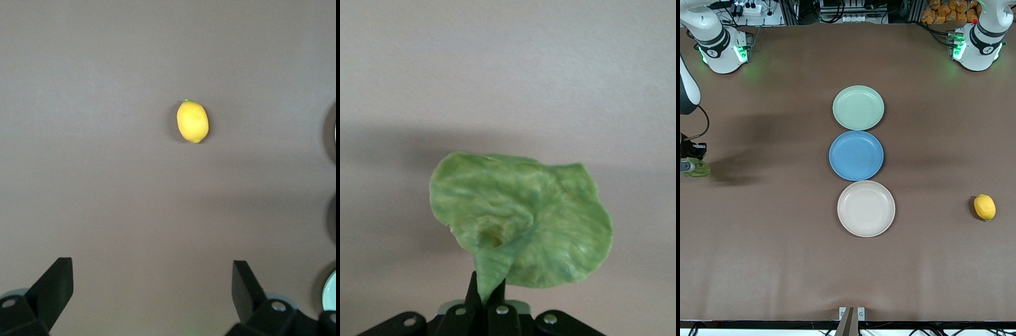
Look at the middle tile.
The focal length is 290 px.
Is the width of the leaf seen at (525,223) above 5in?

No

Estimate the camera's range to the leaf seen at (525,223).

149mm or so.

